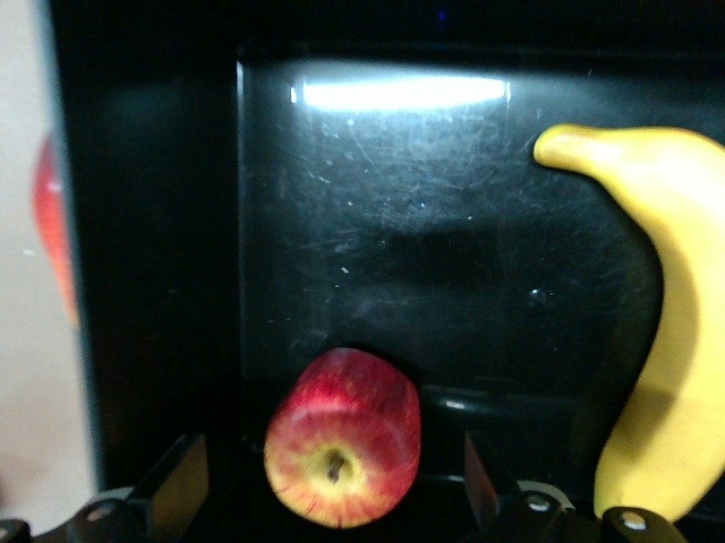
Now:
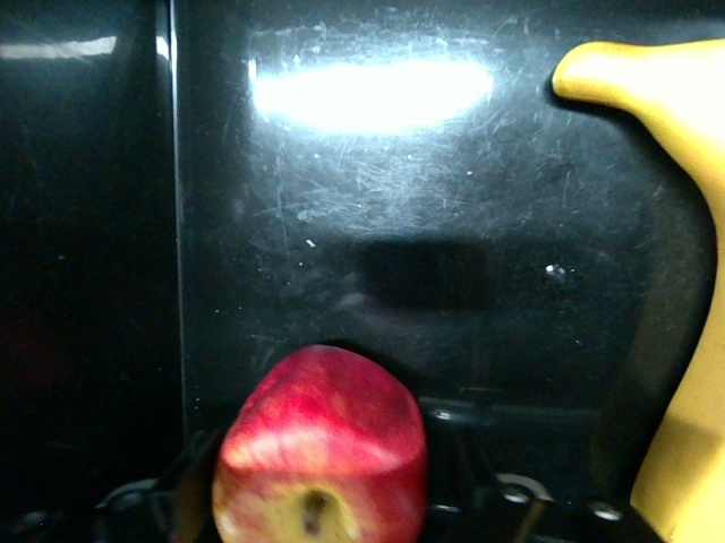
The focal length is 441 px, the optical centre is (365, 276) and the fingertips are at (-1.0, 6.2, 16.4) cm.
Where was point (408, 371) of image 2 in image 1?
[419, 368]
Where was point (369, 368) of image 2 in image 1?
[378, 364]
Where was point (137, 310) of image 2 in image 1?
[213, 322]
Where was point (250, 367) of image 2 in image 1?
[295, 364]
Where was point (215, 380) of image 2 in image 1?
[267, 373]
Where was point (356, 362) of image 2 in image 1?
[367, 360]
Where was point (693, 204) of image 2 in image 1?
[645, 245]
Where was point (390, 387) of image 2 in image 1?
[392, 378]
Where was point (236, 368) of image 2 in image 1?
[283, 365]
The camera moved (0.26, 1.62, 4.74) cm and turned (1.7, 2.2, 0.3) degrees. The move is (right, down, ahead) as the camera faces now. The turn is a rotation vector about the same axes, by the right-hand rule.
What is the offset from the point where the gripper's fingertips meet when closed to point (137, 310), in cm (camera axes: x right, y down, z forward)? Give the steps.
Match in image 1: (213, 322)
Lens distortion: small
With the camera's turn undone = (213, 322) rotated by (-1.7, -2.2, -0.3) degrees = (193, 337)
Shift in x = 193 - 137 = 56 px
Pixels from centre = 193 - 365 = -172 px
Depth = (focal length * move right - pixels from centre * move ahead) / shift = (441 * 0.26 - (-172) * 4.74) / 56 = (114.66 - (-815.28)) / 56 = 929.94 / 56 = 16.6 cm
Right of the camera = (x - centre x) * depth / focal length = (137 - 365) * 16.6 / 441 = -8.6 cm
Down from the camera = (y - centre y) * depth / focal length = (310 - 276) * 16.6 / 441 = 1.3 cm
Offset = (right, down, depth) - fingertips = (-8.6, 1.3, 16.6) - (-1.0, 6.2, 16.4) = (-7.6, -4.9, 0.2) cm
Between the fingers? no
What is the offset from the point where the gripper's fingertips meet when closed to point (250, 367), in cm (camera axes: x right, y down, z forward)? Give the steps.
Match in image 1: (295, 364)
Lens distortion: small
With the camera's turn undone = (295, 364) rotated by (-1.7, -2.2, -0.3) degrees = (278, 379)
Shift in x = 278 - 250 = 28 px
Pixels from centre = 278 - 365 = -87 px
Depth = (focal length * move right - pixels from centre * move ahead) / shift = (441 * 0.26 - (-87) * 4.74) / 28 = (114.66 - (-412.38)) / 28 = 527.04 / 28 = 18.8 cm
Right of the camera = (x - centre x) * depth / focal length = (250 - 365) * 18.8 / 441 = -4.9 cm
Down from the camera = (y - centre y) * depth / focal length = (367 - 276) * 18.8 / 441 = 3.9 cm
Offset = (right, down, depth) - fingertips = (-4.9, 3.9, 18.8) - (-1.0, 6.2, 16.4) = (-3.9, -2.3, 2.4) cm
Between the fingers? no
